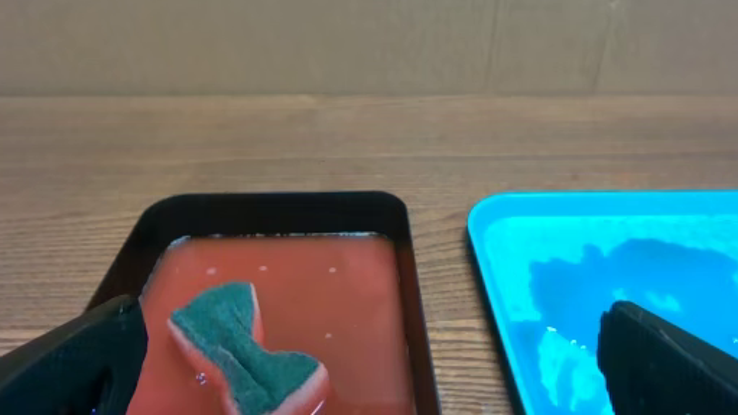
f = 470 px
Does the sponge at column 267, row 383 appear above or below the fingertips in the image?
below

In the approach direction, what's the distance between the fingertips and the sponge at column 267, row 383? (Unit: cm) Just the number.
8

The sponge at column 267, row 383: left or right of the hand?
left

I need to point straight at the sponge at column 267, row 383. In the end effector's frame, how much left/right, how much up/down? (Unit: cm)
left 5, down 13

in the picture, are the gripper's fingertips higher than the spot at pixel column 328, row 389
yes

